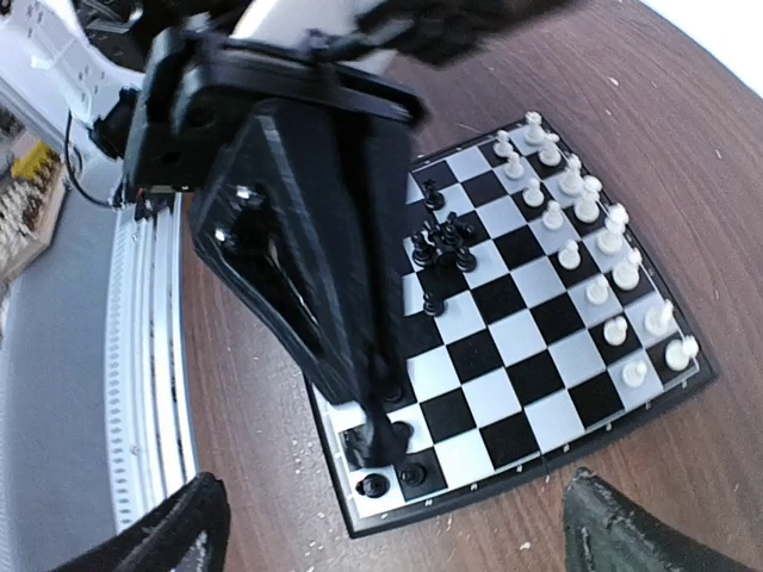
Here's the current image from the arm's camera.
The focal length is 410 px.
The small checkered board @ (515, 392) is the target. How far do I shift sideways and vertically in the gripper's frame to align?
Move the gripper 3.3 inches right and 3.2 inches down.
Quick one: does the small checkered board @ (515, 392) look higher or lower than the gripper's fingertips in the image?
The small checkered board @ (515, 392) is higher in the image.
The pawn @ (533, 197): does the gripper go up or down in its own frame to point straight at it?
For pointing at the pawn @ (533, 197), the required vertical shift in the gripper's own frame is up.
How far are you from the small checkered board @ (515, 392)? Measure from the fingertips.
I'd put it at 7.2 inches.
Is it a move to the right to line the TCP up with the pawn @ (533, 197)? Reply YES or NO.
YES
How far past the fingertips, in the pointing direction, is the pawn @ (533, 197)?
About 9.5 inches.
